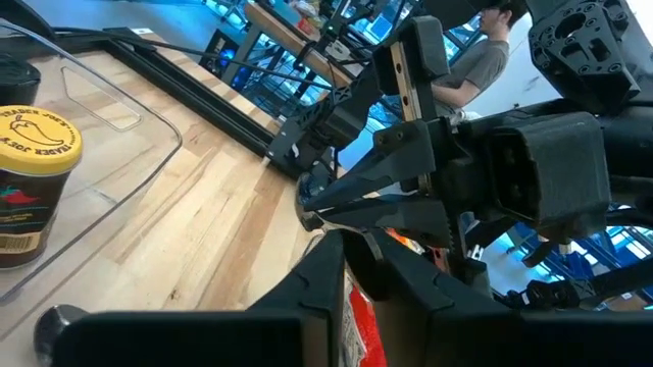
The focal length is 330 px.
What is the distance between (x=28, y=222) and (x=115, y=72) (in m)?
0.36

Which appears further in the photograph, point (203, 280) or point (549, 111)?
point (203, 280)

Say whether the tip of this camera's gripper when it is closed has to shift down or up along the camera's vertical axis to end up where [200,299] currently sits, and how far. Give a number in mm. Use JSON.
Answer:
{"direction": "down", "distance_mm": 89}

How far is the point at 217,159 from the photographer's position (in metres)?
0.50

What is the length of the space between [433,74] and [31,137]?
9.42 inches

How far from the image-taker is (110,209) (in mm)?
324

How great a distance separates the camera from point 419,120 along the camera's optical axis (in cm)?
18.4

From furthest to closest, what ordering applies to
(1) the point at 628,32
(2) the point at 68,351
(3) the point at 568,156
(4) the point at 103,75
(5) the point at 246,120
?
(5) the point at 246,120
(4) the point at 103,75
(1) the point at 628,32
(3) the point at 568,156
(2) the point at 68,351

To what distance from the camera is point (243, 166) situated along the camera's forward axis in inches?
20.95

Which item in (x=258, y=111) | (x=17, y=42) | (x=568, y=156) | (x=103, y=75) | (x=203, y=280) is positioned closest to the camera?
(x=568, y=156)

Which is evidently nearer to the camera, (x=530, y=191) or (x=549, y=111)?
(x=530, y=191)

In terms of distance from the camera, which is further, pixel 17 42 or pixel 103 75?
pixel 103 75

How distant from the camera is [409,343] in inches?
2.68

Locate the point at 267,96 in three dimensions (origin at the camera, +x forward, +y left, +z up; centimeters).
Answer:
(262.5, 48.4, 72.1)

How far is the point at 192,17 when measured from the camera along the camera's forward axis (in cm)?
357.6

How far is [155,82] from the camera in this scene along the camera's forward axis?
0.54 metres

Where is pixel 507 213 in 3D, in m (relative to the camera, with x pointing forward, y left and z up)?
(0.183, -0.100, -0.015)

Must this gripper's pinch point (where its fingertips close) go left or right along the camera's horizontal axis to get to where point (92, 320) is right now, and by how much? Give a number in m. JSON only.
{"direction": "left", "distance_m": 0.035}

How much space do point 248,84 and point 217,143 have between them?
2173 mm

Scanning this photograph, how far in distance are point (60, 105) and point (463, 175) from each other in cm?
44.4

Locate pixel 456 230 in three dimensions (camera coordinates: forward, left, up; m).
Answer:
(0.199, -0.077, -0.027)

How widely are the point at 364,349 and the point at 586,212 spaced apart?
0.15 meters

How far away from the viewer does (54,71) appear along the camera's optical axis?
415mm

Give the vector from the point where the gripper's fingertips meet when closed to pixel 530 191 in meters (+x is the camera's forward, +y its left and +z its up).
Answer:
(0.049, -0.087, 0.017)

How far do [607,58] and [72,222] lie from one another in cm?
42.2

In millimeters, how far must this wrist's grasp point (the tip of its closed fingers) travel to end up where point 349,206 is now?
81

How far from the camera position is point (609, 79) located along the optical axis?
0.645 ft
